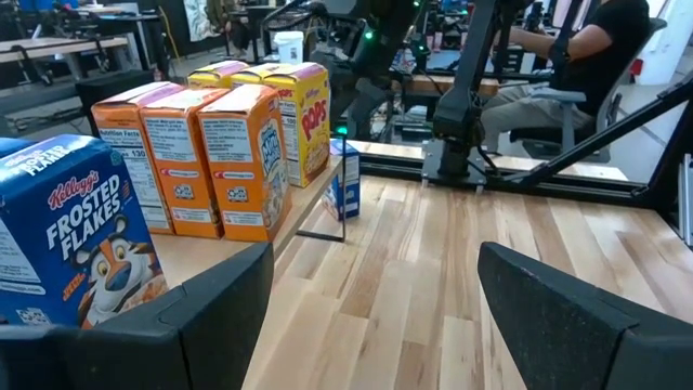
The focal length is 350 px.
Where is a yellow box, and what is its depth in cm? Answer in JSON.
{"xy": [299, 81], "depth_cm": 34.5}
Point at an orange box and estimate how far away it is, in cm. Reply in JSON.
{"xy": [242, 118], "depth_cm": 25.8}
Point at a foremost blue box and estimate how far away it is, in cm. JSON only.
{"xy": [80, 270], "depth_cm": 18.6}
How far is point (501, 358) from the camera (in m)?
0.382
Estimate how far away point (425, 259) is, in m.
0.527
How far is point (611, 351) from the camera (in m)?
0.060
